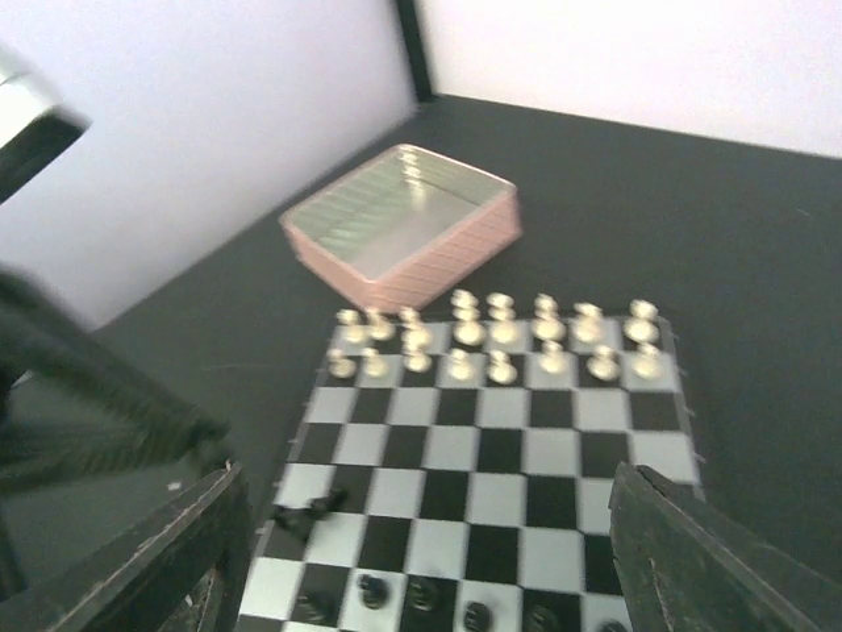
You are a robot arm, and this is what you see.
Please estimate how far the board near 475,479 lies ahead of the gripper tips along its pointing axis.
approximately 0.169 m
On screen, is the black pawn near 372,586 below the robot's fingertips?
yes
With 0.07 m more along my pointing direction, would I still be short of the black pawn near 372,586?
yes
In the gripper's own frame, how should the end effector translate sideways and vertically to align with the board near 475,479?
right by 0.031 m, down by 0.155 m
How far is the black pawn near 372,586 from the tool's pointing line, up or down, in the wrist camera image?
down by 0.181 m
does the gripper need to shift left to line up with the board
no
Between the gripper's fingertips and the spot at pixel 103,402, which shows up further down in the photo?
the gripper's fingertips
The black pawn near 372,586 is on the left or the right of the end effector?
left
